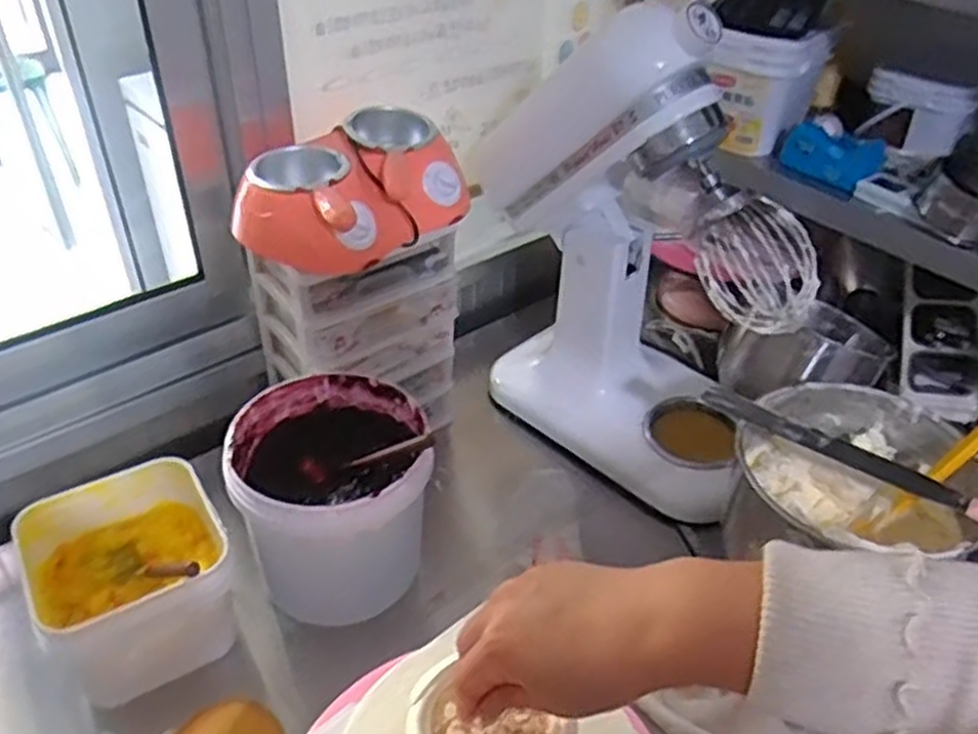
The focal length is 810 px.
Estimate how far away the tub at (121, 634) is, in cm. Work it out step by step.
Endpoints: (94, 480), (167, 683)
Physical span ≈ 21.0 cm
Apparent span = √((167 − 94)² + (683 − 480)²) = 216 px
Distance from the camera = focal length × physical span ÷ apparent span = 810 × 21.0 ÷ 216 = 78.8 cm
